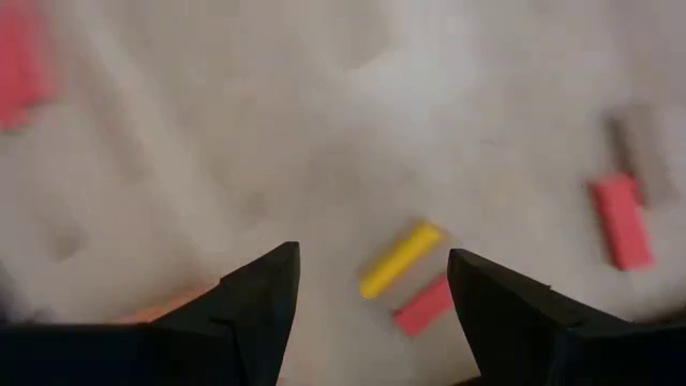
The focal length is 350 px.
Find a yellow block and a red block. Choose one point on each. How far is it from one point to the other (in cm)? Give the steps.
Yellow block: at (413, 247), depth ≈ 26.5 cm
Red block: at (613, 189), depth ≈ 26.0 cm
Difference across the image ≈ 15.7 cm
Depth difference = 26.5 − 26.0 = 0.5 cm
Straight-line distance = √(difference across the image² + depth difference²) = √(15.7² + 0.5²) = 15.7 cm
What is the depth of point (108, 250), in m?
0.300
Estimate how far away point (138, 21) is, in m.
0.271
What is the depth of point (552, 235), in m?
0.277
